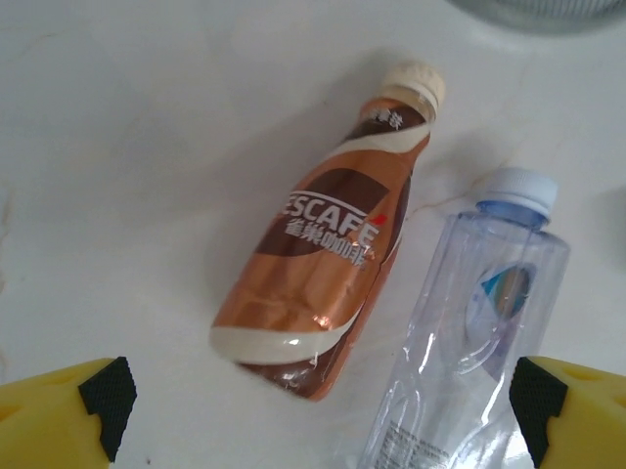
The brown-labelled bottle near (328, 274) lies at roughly 0.146 metres from the camera.
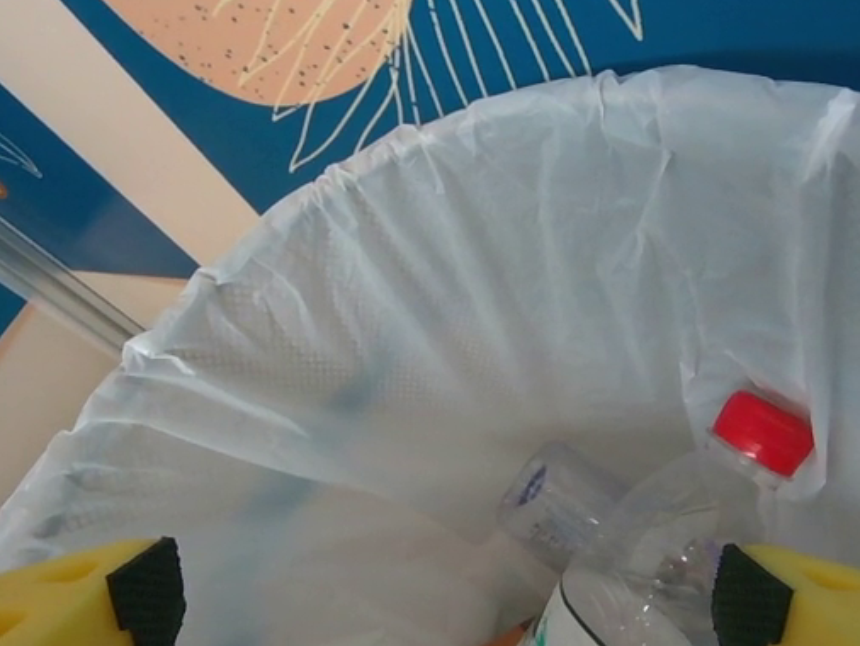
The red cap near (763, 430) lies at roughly 0.231 metres from the camera.
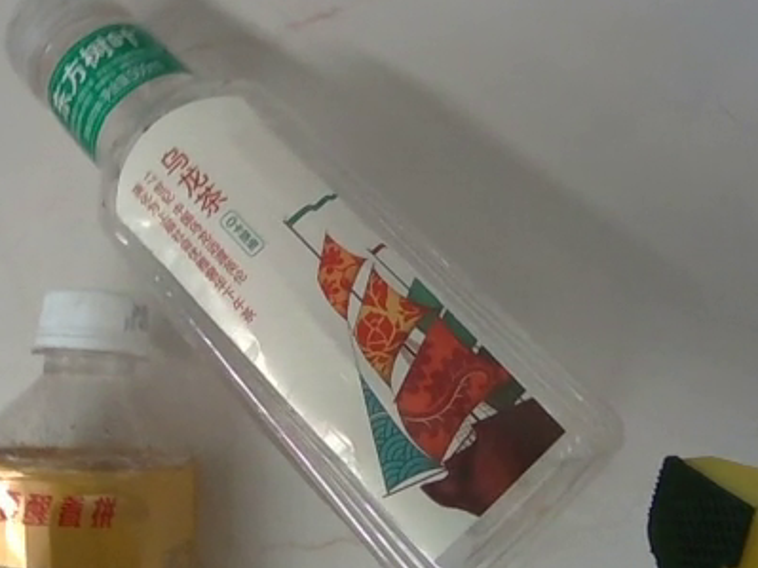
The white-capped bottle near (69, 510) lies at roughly 0.172 metres from the camera.
